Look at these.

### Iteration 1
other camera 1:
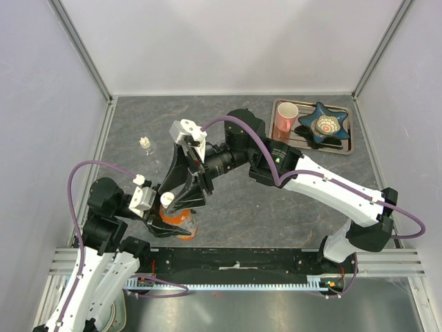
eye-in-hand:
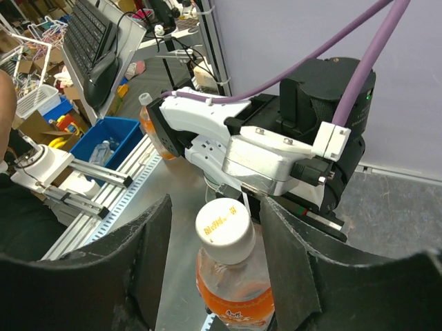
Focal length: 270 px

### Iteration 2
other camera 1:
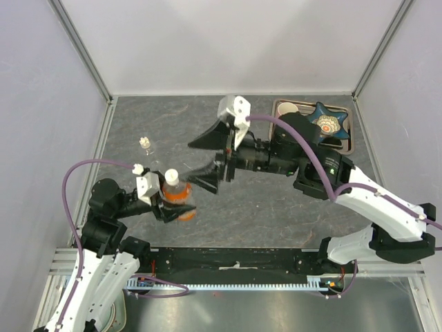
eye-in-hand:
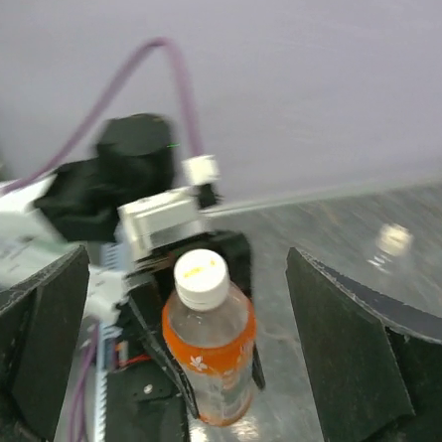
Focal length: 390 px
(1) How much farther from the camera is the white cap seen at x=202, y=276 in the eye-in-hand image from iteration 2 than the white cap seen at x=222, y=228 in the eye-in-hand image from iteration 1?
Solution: 79 mm.
